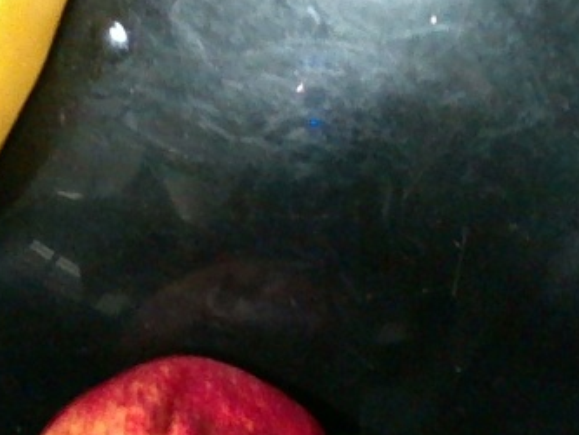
* **d(the surface at (235, 289), the surface at (534, 185)):** 69 millimeters.
* **camera-to-surface at (374, 54) distance:** 142 millimeters.
* **the surface at (534, 185) depth value:** 147 millimeters.
